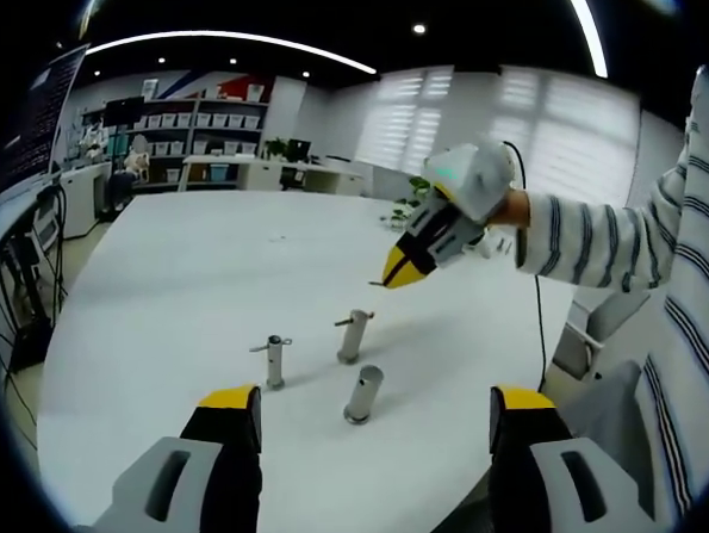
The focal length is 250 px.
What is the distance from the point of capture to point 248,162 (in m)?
2.538

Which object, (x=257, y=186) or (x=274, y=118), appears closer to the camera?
(x=257, y=186)

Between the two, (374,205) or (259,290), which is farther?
(374,205)

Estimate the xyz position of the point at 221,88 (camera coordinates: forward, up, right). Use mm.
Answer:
(3482, 3450, -2629)

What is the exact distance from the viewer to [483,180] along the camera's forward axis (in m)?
0.187

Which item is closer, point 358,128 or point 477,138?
point 477,138

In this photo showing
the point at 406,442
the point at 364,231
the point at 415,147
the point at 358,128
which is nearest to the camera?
the point at 406,442

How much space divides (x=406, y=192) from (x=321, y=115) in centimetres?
466.5

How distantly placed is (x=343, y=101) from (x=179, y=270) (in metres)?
5.308

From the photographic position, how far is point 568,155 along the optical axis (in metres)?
1.564

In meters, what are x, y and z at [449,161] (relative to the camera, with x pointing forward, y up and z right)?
(0.197, 0.093, 0.082)

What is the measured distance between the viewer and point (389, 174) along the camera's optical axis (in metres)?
1.506

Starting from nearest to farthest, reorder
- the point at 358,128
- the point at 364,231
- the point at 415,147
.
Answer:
the point at 364,231
the point at 415,147
the point at 358,128

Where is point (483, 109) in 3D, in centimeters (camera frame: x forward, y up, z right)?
(223.5, 185.4, 143.9)

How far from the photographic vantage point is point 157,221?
53.4cm

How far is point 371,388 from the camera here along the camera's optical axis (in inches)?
7.38

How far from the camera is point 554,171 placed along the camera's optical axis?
1.717 metres

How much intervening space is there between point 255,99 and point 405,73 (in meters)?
2.856

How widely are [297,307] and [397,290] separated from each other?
0.201 metres

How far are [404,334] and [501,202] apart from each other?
22.5cm

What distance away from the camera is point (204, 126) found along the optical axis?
11.940 ft

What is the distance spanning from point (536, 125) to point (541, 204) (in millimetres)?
2632

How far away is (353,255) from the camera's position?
0.586 metres
